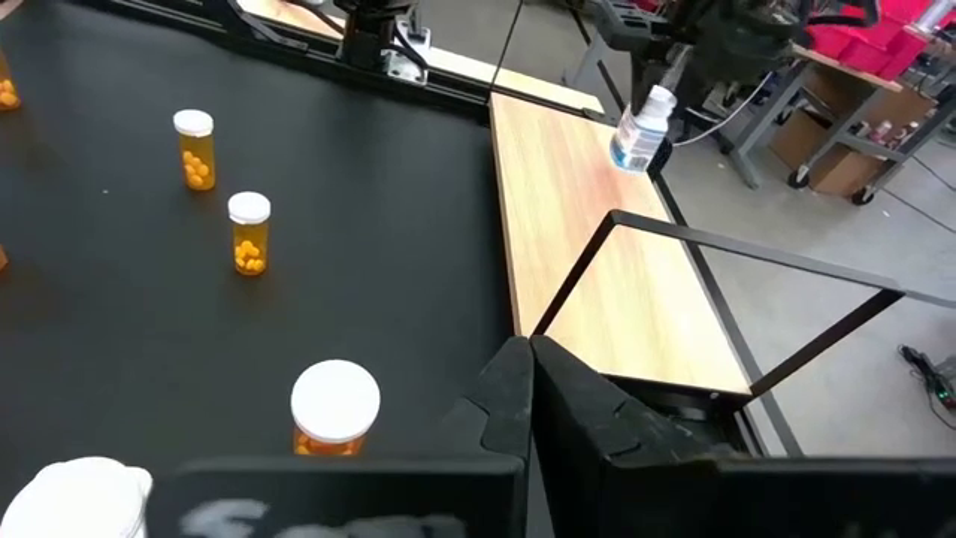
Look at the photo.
(1) When adding a border on one side to centre the white bottle at pixel (643, 129), which side is left without a border, right or left?
Solution: left
(2) To shift a digital zoom from framing the white bottle at pixel (643, 129) to framing the white ribbed cap at pixel (336, 398), which horizontal direction must the view pan in the image, left or right?
Solution: left
